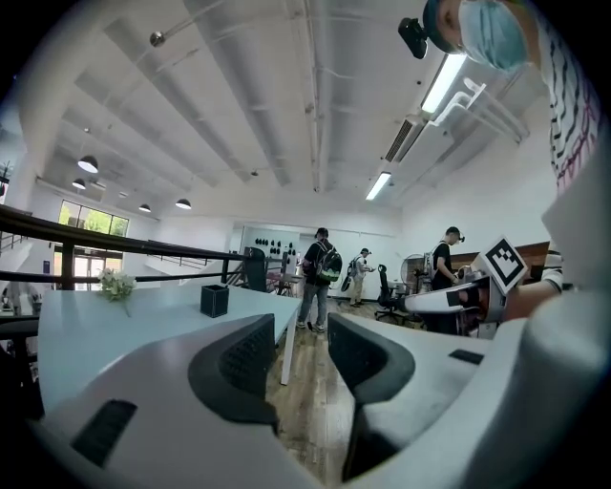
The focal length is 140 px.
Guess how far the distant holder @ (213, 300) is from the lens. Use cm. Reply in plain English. 54 centimeters or so.
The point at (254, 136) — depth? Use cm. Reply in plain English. Close to 274 centimeters.
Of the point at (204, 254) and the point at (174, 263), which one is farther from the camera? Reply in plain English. I'd go with the point at (174, 263).
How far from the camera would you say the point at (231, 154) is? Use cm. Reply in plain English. 373 centimeters or so.
